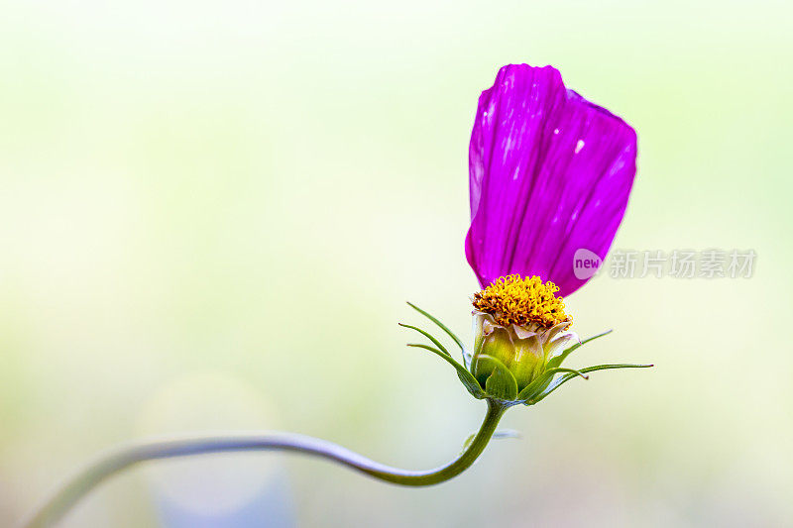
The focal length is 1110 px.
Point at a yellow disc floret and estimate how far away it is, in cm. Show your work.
Location: (522, 302)
Edges: (474, 295), (572, 319)
Apparent size = sqrt((572 - 474)^2 + (319 - 295)^2) = 101 px
Actual size ≈ 1.1 cm
Depth = focal length * actual size / apparent size = 1110 * 1.1 / 101 = 12.1 cm
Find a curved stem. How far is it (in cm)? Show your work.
Location: (255, 443)
Edges: (25, 522), (489, 439)
Apparent size = sqrt((489 - 25)^2 + (522 - 439)^2) = 471 px
Actual size ≈ 4.9 cm
Depth = focal length * actual size / apparent size = 1110 * 4.9 / 471 = 11.5 cm
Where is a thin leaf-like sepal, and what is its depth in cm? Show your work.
Location: (571, 376)
Edges: (525, 403), (651, 365)
Apparent size = sqrt((651 - 525)^2 + (403 - 365)^2) = 132 px
Actual size ≈ 1.4 cm
Depth = focal length * actual size / apparent size = 1110 * 1.4 / 132 = 11.8 cm
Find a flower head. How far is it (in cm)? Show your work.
Location: (536, 228)
Edges: (507, 403), (560, 76)
Apparent size = sqrt((560 - 507)^2 + (403 - 76)^2) = 331 px
Actual size ≈ 3.7 cm
Depth = focal length * actual size / apparent size = 1110 * 3.7 / 331 = 12.4 cm
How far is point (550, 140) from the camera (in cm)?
12.5
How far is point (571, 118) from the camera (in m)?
0.125
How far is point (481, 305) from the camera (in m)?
0.127
